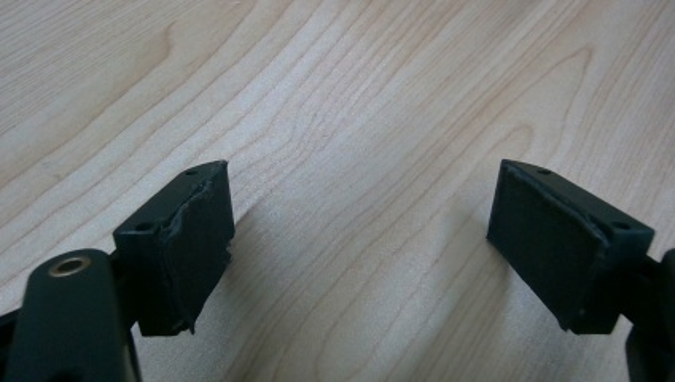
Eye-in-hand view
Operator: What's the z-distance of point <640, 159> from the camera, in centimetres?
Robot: around 11.3cm
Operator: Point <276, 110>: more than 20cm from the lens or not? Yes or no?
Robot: no
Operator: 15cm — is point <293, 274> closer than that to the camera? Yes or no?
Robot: yes
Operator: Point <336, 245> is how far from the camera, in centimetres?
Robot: around 10.1cm
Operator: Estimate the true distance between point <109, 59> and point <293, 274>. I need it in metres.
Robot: around 0.110m
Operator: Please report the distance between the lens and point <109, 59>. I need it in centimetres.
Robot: around 13.0cm
